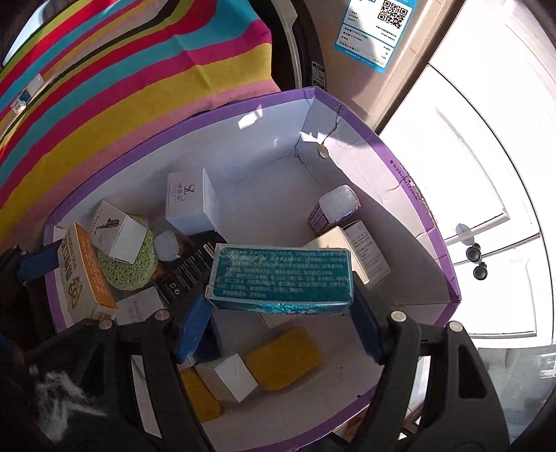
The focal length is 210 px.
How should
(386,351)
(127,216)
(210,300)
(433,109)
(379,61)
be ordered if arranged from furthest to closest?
(433,109) > (379,61) > (127,216) > (210,300) > (386,351)

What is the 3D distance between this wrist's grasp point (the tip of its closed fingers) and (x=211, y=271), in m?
0.048

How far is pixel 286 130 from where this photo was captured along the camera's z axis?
0.736ft

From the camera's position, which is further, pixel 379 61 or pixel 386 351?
pixel 379 61

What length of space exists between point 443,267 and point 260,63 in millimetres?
229

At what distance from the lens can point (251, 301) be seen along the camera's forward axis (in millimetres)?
89

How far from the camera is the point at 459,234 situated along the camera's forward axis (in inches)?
10.15

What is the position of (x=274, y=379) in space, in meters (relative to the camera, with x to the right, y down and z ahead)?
(-0.008, 0.159, 0.163)

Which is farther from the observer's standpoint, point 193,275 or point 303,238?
point 303,238

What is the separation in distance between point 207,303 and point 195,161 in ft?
0.478

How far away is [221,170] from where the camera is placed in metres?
0.227

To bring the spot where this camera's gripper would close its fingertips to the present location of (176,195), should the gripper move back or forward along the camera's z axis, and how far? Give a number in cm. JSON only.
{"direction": "forward", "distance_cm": 2.8}

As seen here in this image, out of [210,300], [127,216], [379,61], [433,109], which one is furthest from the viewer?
[433,109]

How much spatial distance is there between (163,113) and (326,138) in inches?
6.43

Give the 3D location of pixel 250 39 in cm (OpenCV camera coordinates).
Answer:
(-3.1, -16.9, 15.3)

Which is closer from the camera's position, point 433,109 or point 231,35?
point 231,35

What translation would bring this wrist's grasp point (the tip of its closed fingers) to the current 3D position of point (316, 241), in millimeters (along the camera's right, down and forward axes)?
(25, -16, 32)

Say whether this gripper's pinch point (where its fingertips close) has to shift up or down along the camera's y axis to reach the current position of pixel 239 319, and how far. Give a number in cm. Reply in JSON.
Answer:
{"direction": "down", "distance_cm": 7.1}

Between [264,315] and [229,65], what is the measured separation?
0.213 meters

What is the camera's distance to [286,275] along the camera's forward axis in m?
0.096

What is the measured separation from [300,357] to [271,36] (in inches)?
13.47

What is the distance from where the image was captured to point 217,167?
220mm

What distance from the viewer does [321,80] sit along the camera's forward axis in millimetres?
252

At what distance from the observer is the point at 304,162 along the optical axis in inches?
10.73

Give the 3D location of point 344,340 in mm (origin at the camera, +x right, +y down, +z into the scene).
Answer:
(70, 144, 207)

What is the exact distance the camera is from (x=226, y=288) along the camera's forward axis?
0.093 meters

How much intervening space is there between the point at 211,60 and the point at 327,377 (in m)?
0.308
